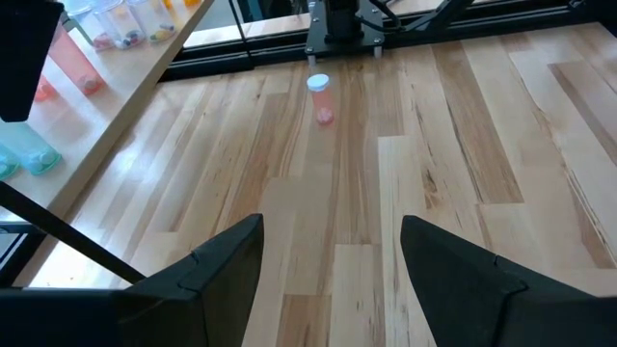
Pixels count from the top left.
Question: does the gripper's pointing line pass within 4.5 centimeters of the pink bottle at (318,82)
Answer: Yep.

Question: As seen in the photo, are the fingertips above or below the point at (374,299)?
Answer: Above.

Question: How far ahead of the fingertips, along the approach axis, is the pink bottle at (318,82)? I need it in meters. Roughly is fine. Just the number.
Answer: 0.29

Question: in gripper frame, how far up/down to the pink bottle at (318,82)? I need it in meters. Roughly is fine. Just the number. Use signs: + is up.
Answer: 0.03

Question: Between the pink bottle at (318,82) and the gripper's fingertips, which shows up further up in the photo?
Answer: The pink bottle at (318,82).

